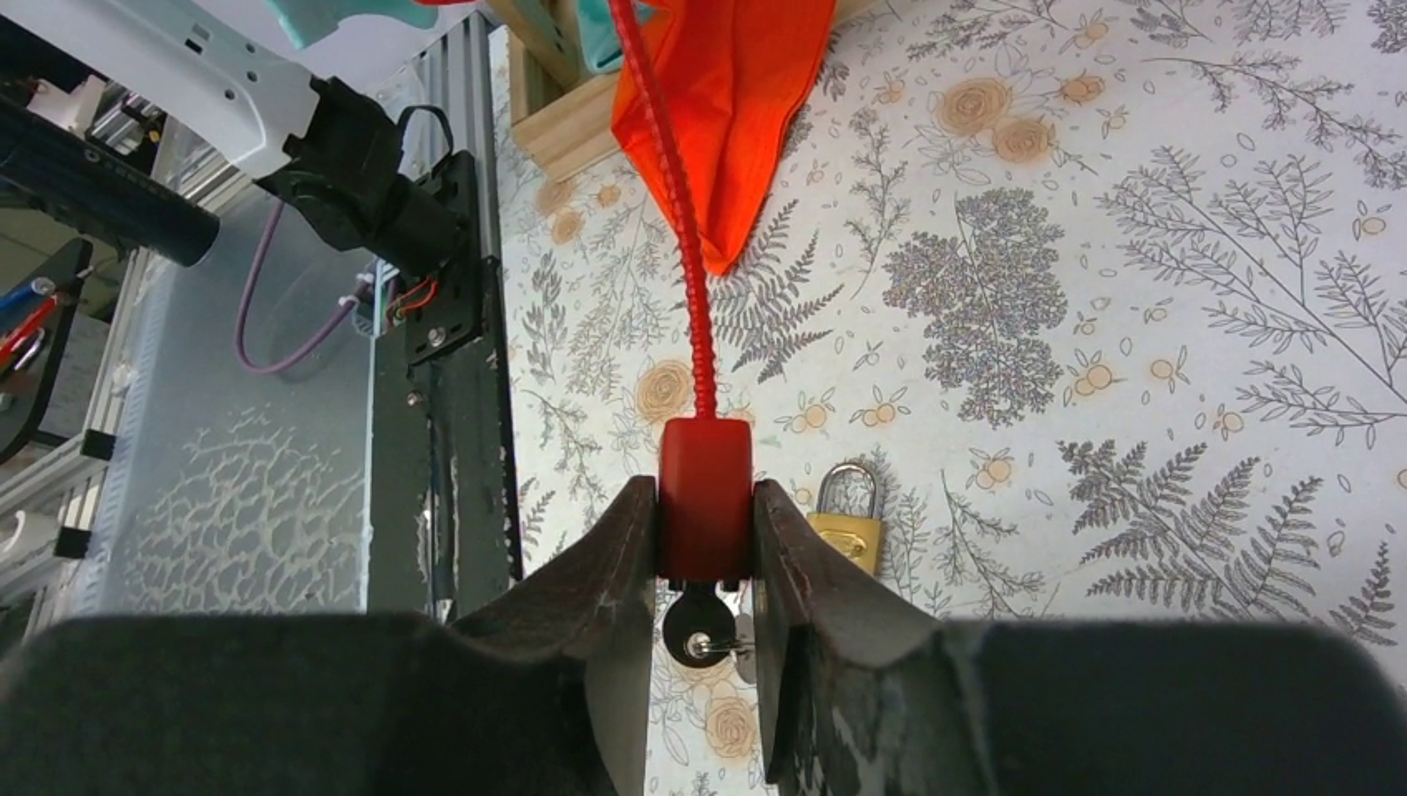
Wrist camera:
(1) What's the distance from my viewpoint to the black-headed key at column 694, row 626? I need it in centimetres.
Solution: 13.4 centimetres
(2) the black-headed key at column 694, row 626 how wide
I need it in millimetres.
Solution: 14 millimetres
